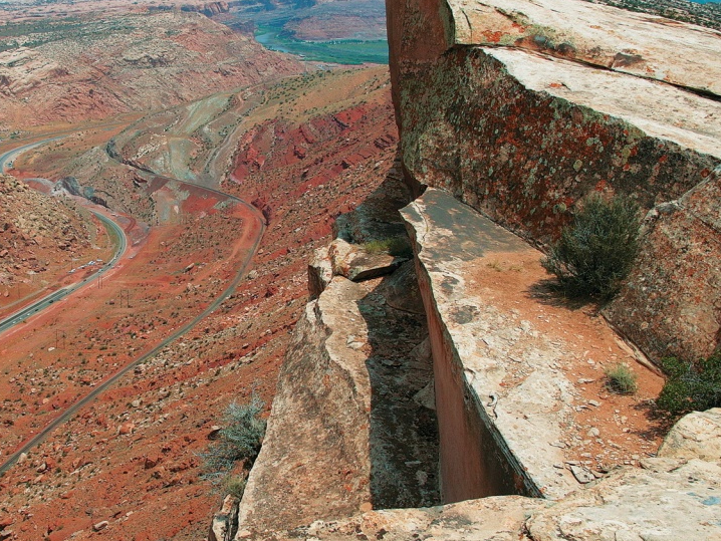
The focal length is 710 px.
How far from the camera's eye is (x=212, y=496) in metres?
13.8

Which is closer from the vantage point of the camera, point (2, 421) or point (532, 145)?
point (532, 145)

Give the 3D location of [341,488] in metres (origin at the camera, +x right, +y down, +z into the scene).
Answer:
(-0.25, 2.79, 9.18)

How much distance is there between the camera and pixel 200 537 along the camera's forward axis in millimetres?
12247

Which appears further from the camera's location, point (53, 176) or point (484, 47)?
point (53, 176)

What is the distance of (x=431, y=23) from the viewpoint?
42.3ft

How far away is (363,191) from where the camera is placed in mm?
37327

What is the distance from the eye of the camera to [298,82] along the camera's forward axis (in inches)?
3058

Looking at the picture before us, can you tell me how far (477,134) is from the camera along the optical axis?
11343 millimetres

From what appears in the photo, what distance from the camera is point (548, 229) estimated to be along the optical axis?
10.0 metres

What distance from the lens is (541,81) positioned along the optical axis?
34.7 feet

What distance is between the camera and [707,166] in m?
8.35

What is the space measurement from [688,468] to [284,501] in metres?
5.18

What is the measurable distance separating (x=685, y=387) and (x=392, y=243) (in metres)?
8.30

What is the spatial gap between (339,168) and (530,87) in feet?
117

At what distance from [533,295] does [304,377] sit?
4.34 m

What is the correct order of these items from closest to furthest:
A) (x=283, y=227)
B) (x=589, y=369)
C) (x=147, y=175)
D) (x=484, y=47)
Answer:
(x=589, y=369)
(x=484, y=47)
(x=283, y=227)
(x=147, y=175)

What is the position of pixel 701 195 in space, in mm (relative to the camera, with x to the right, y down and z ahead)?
(3747, -839, 8084)

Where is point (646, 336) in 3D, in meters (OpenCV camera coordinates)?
(3.03, 0.70, 7.83)

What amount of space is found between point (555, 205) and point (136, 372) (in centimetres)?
1798

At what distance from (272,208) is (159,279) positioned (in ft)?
36.4

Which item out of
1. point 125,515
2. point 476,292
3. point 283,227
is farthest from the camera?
point 283,227
